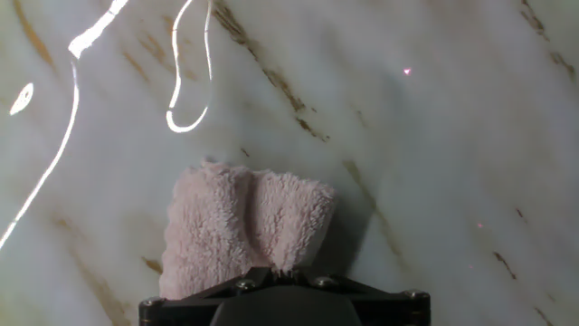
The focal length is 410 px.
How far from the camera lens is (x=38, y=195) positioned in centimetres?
29.5

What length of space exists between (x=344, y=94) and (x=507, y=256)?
155 millimetres

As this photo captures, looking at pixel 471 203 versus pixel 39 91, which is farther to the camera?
pixel 39 91

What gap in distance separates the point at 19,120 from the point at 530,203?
0.367 metres

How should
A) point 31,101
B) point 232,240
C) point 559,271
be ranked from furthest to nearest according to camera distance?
point 31,101 > point 559,271 > point 232,240

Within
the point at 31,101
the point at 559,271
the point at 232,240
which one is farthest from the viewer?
the point at 31,101

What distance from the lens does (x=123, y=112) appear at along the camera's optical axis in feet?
0.979

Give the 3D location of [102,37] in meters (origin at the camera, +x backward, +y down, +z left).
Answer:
(-0.305, -0.090, 0.141)

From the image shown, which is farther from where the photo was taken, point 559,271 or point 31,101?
point 31,101

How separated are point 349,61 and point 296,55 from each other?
0.039 metres

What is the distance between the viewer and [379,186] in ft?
0.933

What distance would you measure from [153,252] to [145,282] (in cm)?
2.2

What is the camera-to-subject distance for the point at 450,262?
27.7 centimetres

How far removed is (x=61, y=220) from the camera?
29.3 centimetres

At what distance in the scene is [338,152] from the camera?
11.35 inches

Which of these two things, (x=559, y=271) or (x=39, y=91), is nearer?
(x=559, y=271)

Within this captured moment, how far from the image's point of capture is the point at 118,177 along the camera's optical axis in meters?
0.293

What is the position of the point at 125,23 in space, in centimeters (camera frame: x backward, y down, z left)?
(-30.5, -10.0, 12.4)

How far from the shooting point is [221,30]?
301 millimetres

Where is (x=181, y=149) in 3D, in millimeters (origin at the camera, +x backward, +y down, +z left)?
(-293, -7, 80)

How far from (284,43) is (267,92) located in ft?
0.127

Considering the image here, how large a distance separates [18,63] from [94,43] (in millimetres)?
60

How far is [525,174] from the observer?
0.280m
